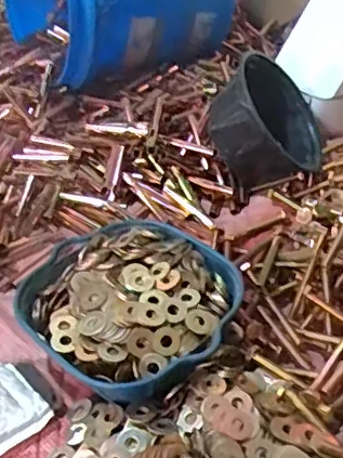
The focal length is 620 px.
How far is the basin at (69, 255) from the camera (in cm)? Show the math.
Edge pixels: (198, 239), (64, 372)
Real size ≈ 18.1 cm
Size in the image = sqrt((198 - 64)^2 + (372 - 239)^2) = 189 px
Distance from the camera = focal length * real size / size in the image = 620 * 18.1 / 189 = 59.4 cm
